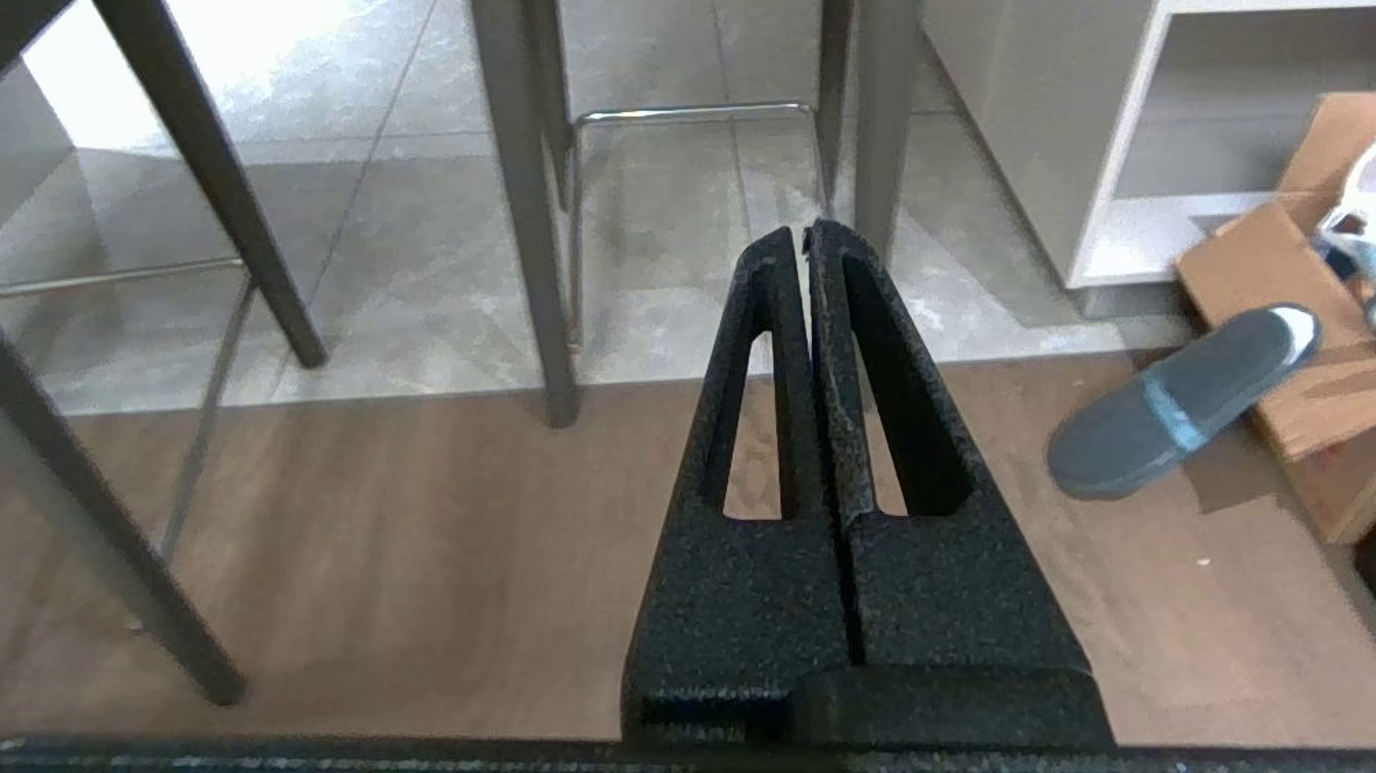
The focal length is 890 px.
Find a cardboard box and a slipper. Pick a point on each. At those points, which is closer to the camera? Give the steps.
Cardboard box: pixel (1354, 422), depth ≈ 77.9 cm
Slipper: pixel (1153, 422), depth ≈ 88.5 cm
Depths: 77.9 < 88.5
Closer to the camera: cardboard box
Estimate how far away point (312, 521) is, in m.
0.916
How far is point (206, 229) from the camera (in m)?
1.272
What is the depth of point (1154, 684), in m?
0.788
